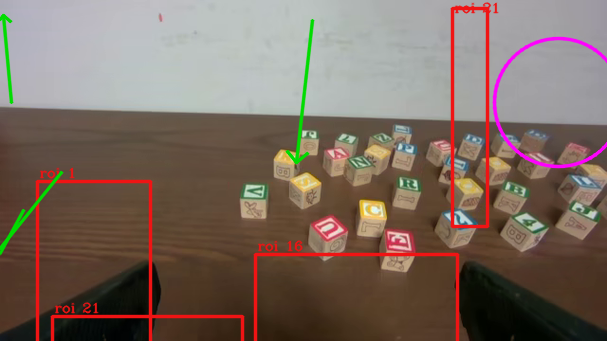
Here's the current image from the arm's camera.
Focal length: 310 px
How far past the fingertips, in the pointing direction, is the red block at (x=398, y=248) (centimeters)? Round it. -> 17
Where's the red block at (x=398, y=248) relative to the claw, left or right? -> right
